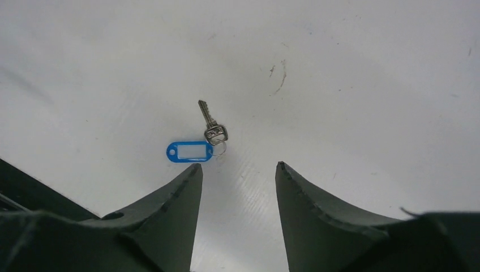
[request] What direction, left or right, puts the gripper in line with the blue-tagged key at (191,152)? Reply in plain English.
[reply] It's left for the blue-tagged key at (191,152).
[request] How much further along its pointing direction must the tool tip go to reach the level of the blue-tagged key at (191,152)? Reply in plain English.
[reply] Estimated 73 mm.
